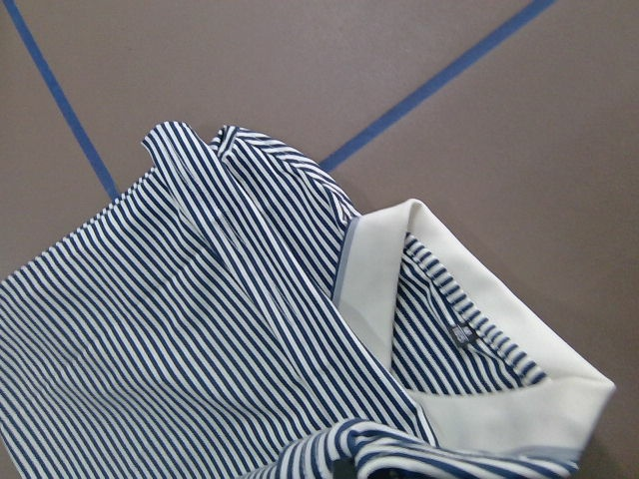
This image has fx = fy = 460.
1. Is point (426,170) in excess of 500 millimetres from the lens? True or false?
false
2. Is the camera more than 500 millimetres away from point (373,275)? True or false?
false
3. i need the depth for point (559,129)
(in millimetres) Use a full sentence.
From the lens, point (559,129) is about 292 millimetres away.
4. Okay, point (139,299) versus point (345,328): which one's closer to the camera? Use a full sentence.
The nearer to the camera, of point (139,299) and point (345,328), is point (345,328).
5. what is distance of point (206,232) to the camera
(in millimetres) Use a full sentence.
Along the camera's viewing axis, point (206,232) is 318 millimetres out.
